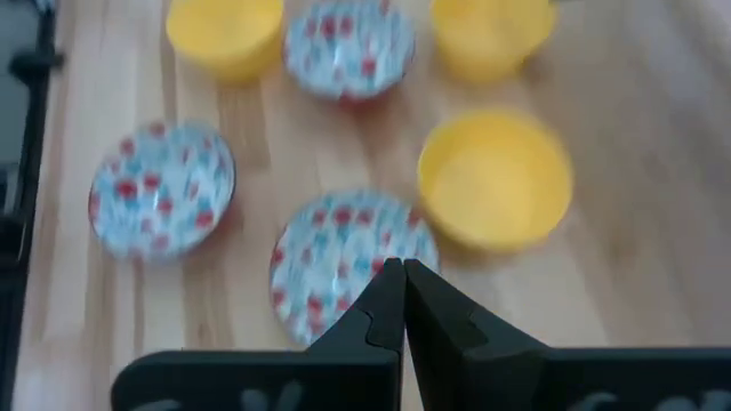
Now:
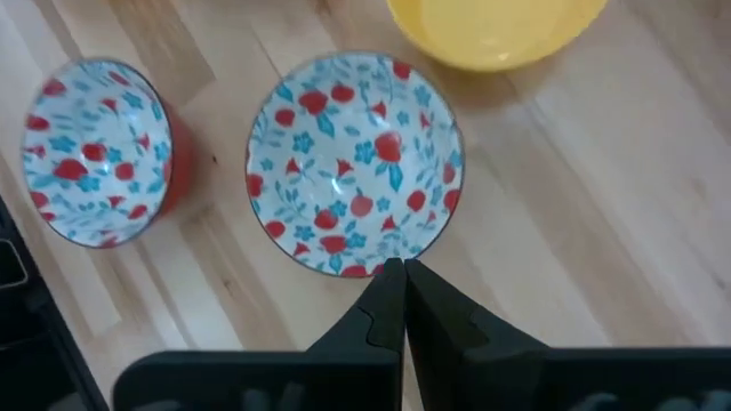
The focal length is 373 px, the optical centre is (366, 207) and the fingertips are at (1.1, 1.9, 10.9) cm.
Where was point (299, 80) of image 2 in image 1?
[339, 198]
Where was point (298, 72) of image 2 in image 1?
[343, 193]
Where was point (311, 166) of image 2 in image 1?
[320, 260]
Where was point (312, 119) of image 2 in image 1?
[335, 227]
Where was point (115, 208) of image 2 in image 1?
[144, 232]
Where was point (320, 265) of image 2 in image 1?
[302, 339]
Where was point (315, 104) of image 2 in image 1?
[342, 218]
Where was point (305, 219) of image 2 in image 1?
[301, 297]
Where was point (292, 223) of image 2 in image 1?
[291, 296]
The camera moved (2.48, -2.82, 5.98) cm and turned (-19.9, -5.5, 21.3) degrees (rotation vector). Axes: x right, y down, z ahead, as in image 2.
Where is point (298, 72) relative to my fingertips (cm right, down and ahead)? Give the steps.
Same point in image 1: (343, 193)
Lens distortion: small
Without the rotation = (343, 193) rotated by (19.9, 5.5, -21.3) degrees = (349, 63)
Disparity in x = 349 - 298 = 51 px
Pixels from centre = 349 - 366 = -17 px
Depth = (focal length · move right - pixels from centre · move ahead) / disparity = (373 · 2.48 - (-17) · 5.98) / 51 = (925.04 - (-101.66)) / 51 = 1026.7 / 51 = 20.1 cm
Right of the camera = (x - centre x) · depth / focal length = (298 - 366) · 20.1 / 373 = -3.7 cm
Down from the camera = (y - centre y) · depth / focal length = (72 - 207) · 20.1 / 373 = -7.3 cm
Offset = (right, down, depth) - fingertips = (-3.7, -7.3, 20.1) - (1.1, 1.9, 10.9) = (-4.8, -9.2, 9.2) cm
Between the fingers? no
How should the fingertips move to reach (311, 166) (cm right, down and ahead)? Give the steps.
Same point in image 1: (320, 260)
Lens distortion: small
Without the rotation = (320, 260) rotated by (19.9, 5.5, -21.3) degrees = (354, 139)
Disparity in x = 354 - 311 = 43 px
Pixels from centre = 354 - 366 = -12 px
Depth = (focal length · move right - pixels from centre · move ahead) / disparity = (373 · 2.48 - (-12) · 5.98) / 43 = (925.04 - (-71.76)) / 43 = 996.8 / 43 = 23.2 cm
Right of the camera = (x - centre x) · depth / focal length = (311 - 366) · 23.2 / 373 = -3.4 cm
Down from the camera = (y - centre y) · depth / focal length = (166 - 207) · 23.2 / 373 = -2.6 cm
Offset = (right, down, depth) - fingertips = (-3.4, -2.6, 23.2) - (1.1, 1.9, 10.9) = (-4.5, -4.5, 12.3) cm
Between the fingers? no
